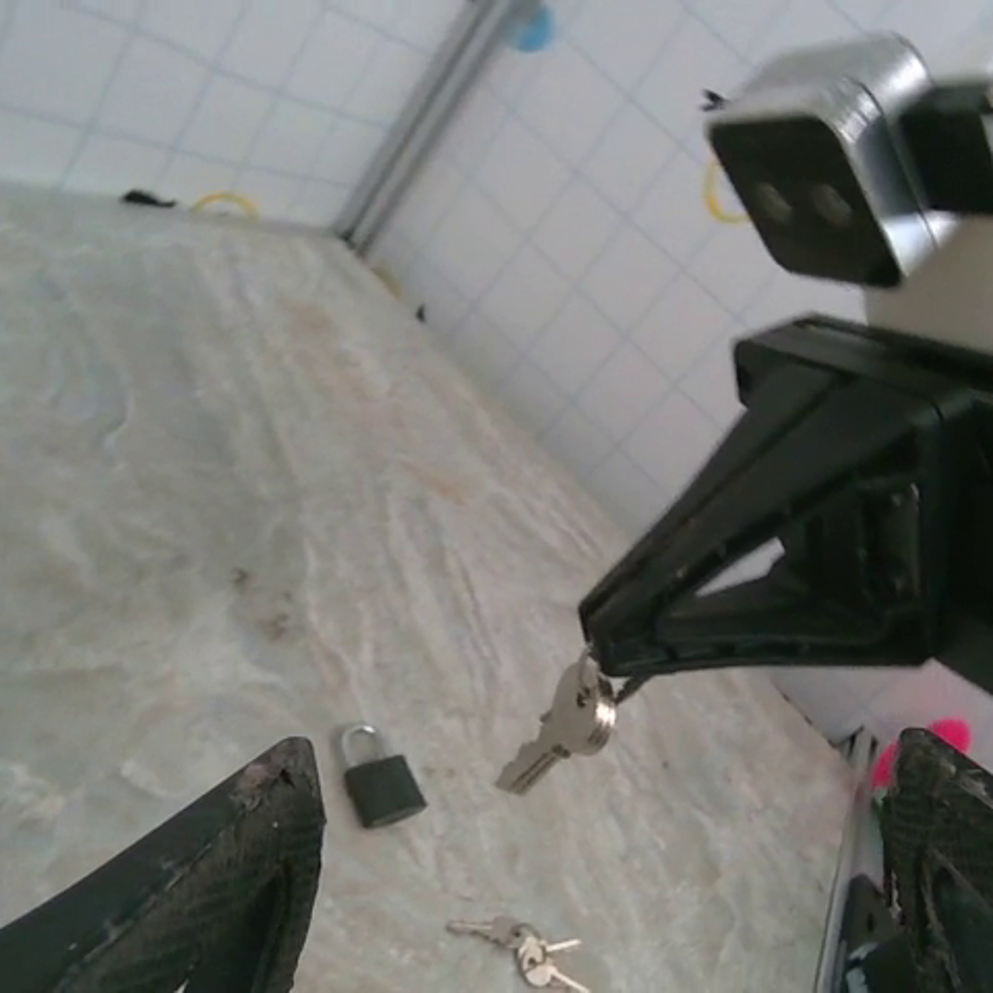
TCP correction for the black padlock: Left: 4.0 in, down: 8.5 in
fingertip plane to the key: 2.5 in
the black padlock depth (from camera): 14.8 in
